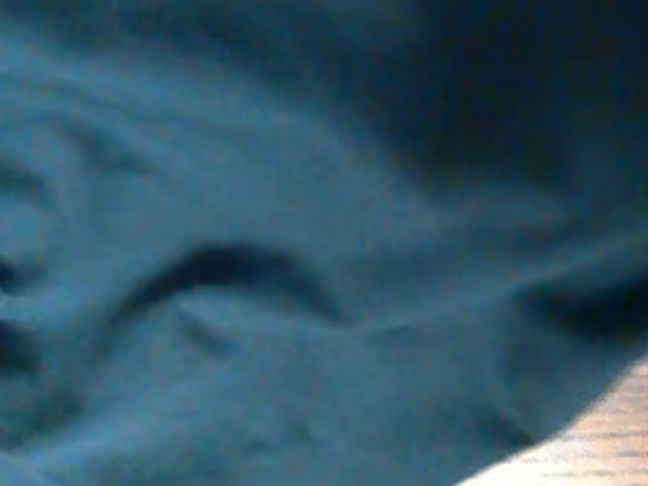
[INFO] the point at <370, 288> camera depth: 16 cm.
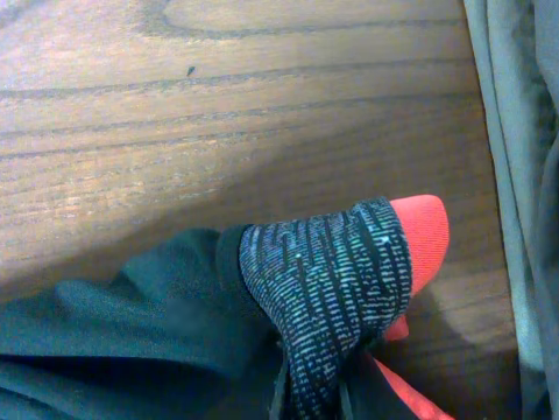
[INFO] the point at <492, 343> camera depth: 15 cm.
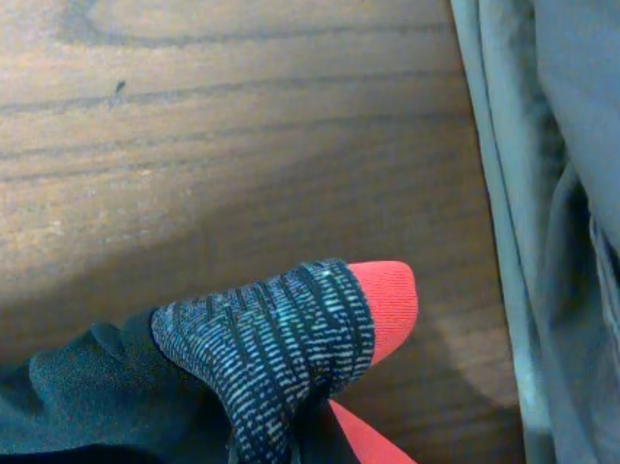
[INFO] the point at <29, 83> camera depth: 18 cm.
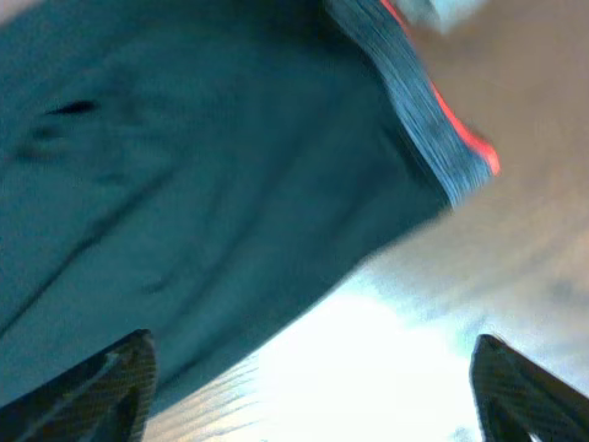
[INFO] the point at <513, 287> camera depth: 27 cm.
